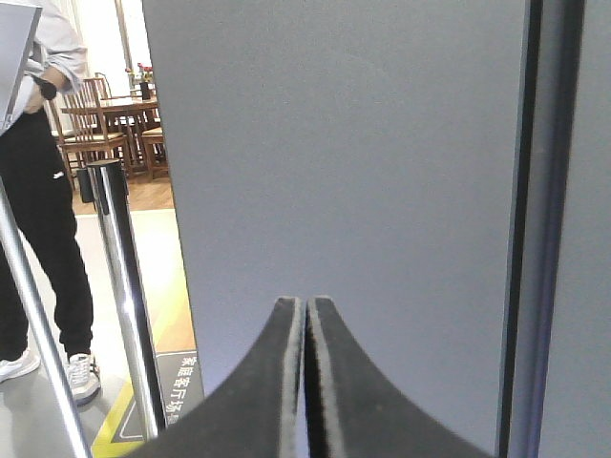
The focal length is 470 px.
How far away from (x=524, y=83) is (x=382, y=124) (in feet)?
0.465

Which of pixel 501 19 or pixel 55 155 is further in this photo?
pixel 55 155

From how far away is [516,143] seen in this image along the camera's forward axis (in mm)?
491

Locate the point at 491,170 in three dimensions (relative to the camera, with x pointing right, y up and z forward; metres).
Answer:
(0.201, 0.051, 0.511)

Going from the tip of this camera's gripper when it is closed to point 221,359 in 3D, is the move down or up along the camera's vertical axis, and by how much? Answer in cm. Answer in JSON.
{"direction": "down", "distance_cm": 15.4}

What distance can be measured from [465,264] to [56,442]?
138.2 centimetres

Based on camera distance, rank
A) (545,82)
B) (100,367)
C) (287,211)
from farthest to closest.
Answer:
(100,367), (287,211), (545,82)

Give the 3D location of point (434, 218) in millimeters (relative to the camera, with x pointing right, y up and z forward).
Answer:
(149, -1, 542)

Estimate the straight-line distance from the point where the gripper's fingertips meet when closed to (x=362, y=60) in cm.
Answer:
41.9

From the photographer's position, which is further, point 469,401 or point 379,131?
point 469,401

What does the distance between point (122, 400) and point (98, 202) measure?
90.2 cm

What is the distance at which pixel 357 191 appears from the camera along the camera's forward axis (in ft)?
1.760

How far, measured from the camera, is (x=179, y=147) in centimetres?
52.1

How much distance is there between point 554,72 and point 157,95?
40.1cm

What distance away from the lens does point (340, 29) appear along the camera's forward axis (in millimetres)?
479

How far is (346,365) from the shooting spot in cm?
8.4

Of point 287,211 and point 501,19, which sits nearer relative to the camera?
point 501,19

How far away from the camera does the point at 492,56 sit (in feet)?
1.541

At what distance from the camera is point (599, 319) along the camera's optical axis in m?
0.549

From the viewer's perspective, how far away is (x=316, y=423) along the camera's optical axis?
0.256ft

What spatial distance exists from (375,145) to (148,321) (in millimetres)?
730

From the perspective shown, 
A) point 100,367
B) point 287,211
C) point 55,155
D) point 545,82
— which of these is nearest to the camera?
point 545,82

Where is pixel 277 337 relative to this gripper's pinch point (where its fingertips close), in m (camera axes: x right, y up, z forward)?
(-0.006, 0.006, -0.027)

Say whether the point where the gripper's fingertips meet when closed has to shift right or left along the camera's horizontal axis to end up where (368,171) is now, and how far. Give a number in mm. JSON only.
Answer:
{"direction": "right", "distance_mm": 72}

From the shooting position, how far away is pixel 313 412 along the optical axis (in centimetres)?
8.5

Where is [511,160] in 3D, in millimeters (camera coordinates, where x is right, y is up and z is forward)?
(220, 60, 505)

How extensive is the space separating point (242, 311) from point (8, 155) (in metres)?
1.059
